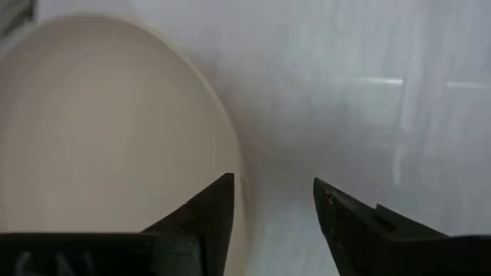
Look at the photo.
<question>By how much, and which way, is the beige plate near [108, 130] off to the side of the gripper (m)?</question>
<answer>Compared with the fingertips, the beige plate near [108, 130] sits off to the side by 0.114 m to the left.</answer>
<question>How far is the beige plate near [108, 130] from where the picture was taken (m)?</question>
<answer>Looking through the camera, the beige plate near [108, 130] is about 0.185 m away.</answer>
